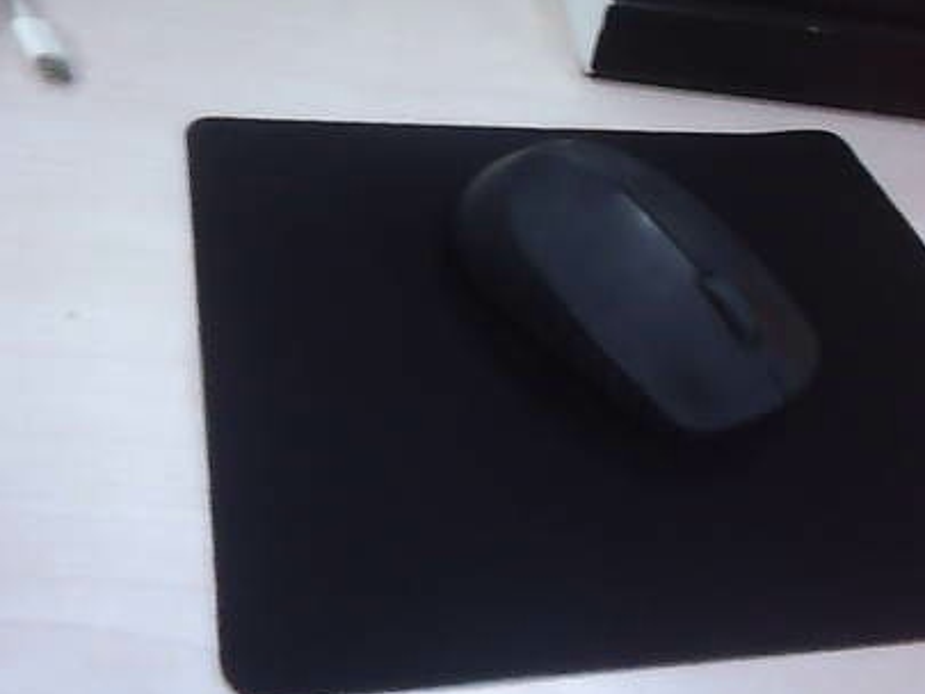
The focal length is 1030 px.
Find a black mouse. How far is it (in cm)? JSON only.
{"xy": [583, 240], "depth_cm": 24.4}
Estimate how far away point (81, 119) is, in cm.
29.8
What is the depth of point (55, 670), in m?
0.19
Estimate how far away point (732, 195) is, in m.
0.32
